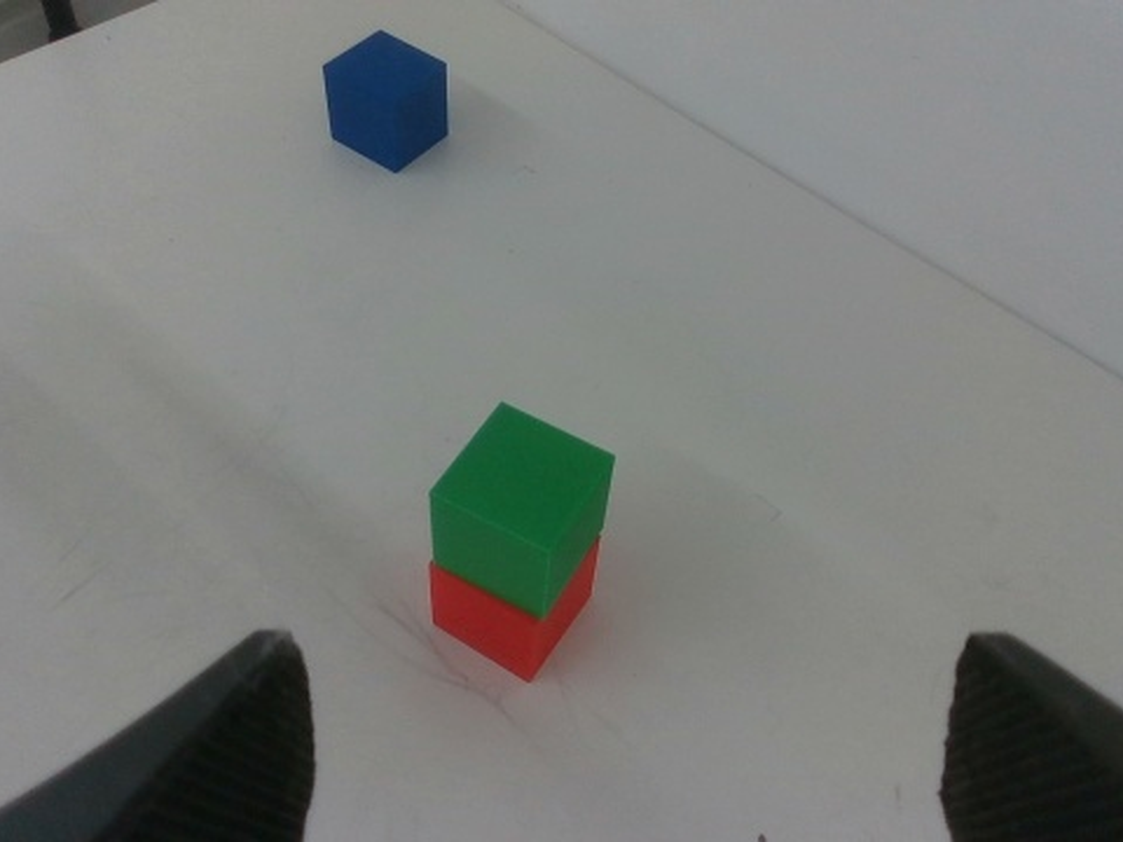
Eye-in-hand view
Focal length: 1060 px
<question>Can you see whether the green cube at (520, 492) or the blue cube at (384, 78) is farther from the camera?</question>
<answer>The blue cube</answer>
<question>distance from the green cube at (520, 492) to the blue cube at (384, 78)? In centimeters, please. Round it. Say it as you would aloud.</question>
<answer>Thirty-two centimetres</answer>
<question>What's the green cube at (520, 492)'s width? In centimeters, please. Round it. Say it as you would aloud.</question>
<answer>Six centimetres</answer>
